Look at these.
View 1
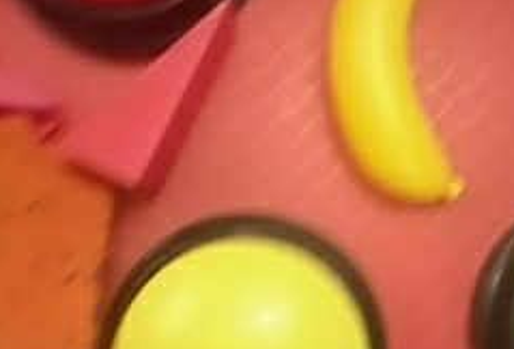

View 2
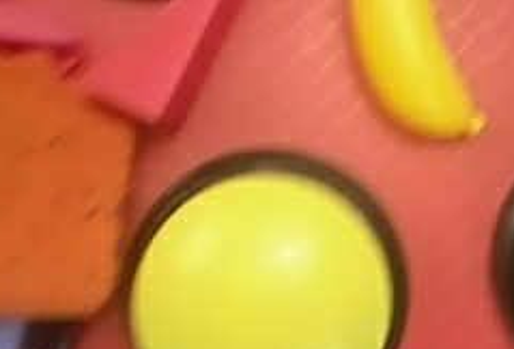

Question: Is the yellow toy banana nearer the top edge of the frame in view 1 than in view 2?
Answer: no

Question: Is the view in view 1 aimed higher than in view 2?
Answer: yes

